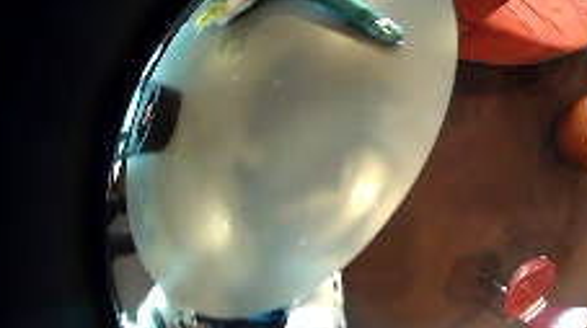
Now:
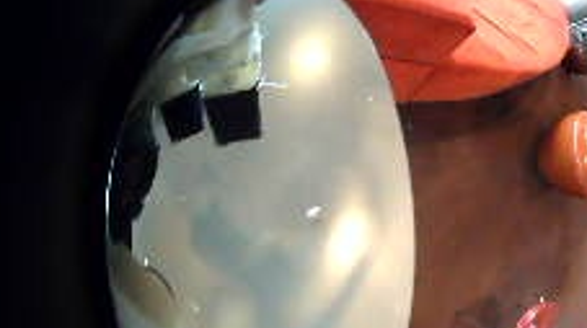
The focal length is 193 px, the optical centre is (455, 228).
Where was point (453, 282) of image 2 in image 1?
[461, 228]
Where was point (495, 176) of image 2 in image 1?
[513, 139]
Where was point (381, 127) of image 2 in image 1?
[445, 23]
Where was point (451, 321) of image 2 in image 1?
[452, 268]
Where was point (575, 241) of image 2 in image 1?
[582, 225]
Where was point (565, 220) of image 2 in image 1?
[574, 200]
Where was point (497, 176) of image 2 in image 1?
[515, 139]
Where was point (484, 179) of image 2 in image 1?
[503, 139]
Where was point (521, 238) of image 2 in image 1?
[530, 204]
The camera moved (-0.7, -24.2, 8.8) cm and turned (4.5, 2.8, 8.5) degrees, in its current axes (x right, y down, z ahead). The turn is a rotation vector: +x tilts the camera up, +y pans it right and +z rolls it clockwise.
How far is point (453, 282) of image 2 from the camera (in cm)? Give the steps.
Same point in image 1: (461, 228)
Lens distortion: small
Without the rotation = (461, 228) rotated by (-4.5, -2.8, -8.5) degrees = (453, 243)
Parallax in y = 243 - 282 = -39 px
Pixels from centre = 243 - 228 = 15 px
Depth = (focal length · move down - pixels from centre · move ahead) / parallax = (193 · (-24.2) - 15 · 8.8) / (-39) = (-4670.6 - 132) / (-39) = -4802.6 / (-39) = 123.1 cm
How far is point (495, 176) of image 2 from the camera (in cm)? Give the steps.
Same point in image 1: (513, 139)
Lens distortion: too large to triangulate
Depth by eye ≈ 126.4 cm
